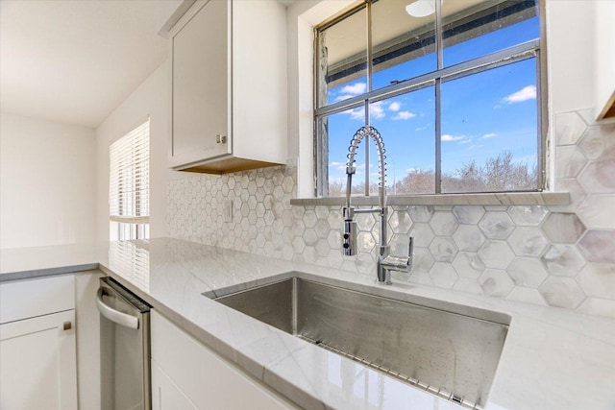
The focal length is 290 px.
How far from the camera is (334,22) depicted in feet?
4.54

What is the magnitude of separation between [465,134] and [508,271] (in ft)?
1.51

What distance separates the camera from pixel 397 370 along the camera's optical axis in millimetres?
842

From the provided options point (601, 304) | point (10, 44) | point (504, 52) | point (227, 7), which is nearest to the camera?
point (601, 304)

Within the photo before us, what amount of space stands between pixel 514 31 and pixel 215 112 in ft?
3.71

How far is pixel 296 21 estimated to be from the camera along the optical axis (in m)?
1.38

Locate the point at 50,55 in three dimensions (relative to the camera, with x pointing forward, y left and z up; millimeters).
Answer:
(2268, 2040, 1190)

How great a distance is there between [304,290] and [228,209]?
835 mm

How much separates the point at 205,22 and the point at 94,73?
194 centimetres

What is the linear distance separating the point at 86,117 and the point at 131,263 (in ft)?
12.3

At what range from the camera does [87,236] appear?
439cm

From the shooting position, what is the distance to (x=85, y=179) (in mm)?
4367

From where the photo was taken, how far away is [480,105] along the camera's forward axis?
941 millimetres

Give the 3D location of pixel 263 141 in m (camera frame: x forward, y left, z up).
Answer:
(1.30, 0.20, 0.29)

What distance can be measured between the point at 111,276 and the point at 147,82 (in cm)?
222

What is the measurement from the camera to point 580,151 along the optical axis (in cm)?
68

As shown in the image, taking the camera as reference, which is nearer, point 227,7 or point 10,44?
point 227,7

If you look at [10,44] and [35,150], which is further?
[35,150]

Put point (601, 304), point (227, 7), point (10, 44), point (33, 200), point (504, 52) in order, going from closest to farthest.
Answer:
point (601, 304), point (504, 52), point (227, 7), point (10, 44), point (33, 200)

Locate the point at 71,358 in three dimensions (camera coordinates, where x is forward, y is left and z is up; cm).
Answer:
(123, 102, -66)

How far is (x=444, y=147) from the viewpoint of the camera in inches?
39.7

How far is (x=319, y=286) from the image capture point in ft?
3.48

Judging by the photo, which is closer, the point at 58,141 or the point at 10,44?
the point at 10,44
